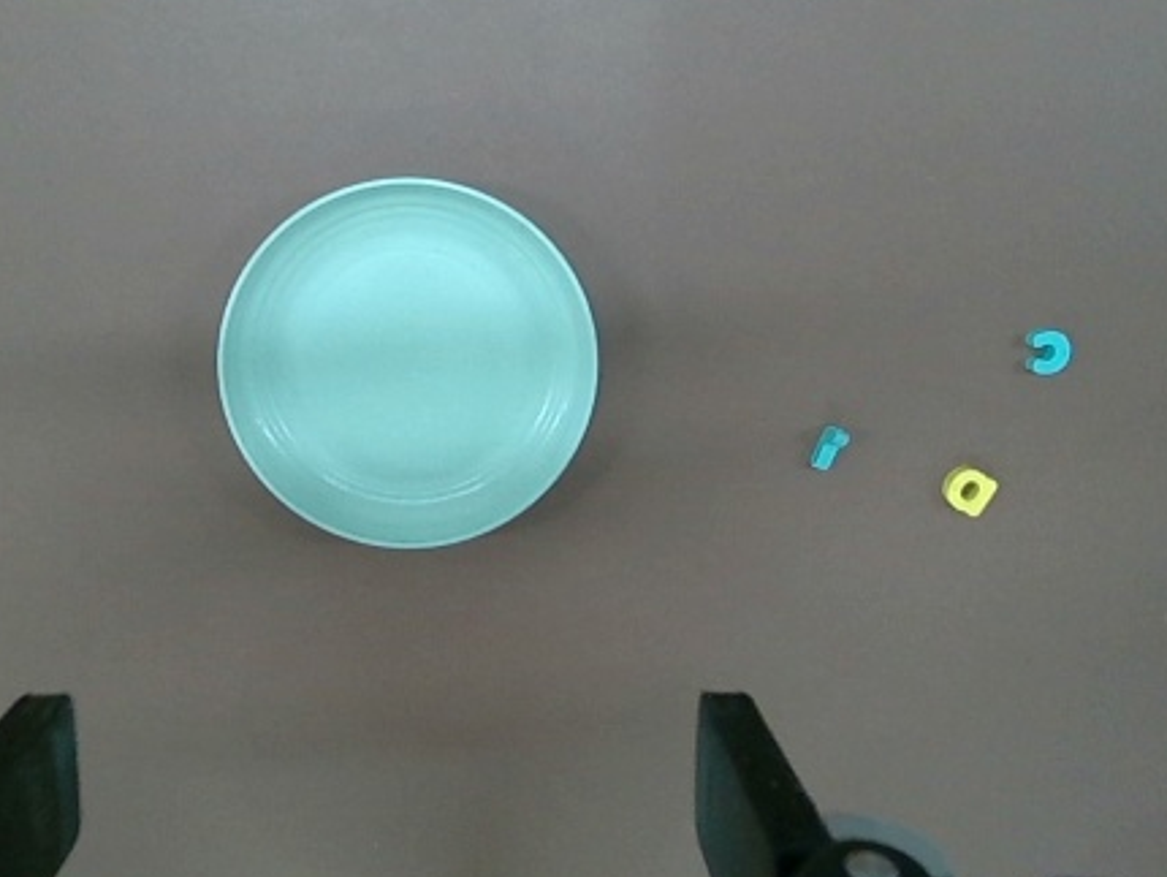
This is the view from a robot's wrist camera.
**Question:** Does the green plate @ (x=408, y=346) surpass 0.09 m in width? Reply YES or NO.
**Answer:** YES

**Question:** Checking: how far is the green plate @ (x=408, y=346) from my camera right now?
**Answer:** 57 cm

